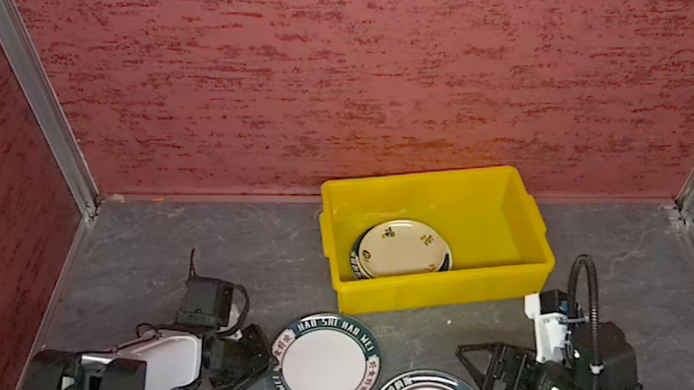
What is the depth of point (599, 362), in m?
0.663
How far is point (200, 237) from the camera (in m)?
1.196
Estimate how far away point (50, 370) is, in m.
0.521
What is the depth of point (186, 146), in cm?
118.6
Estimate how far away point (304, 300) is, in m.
1.091
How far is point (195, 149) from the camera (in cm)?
119.2
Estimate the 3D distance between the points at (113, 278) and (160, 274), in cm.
8.2
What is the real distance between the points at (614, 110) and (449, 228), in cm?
35.9
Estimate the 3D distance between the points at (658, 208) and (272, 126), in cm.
77.2
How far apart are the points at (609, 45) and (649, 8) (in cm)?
7.7
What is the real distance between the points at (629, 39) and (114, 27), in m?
0.824
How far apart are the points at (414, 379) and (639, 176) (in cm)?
64.8
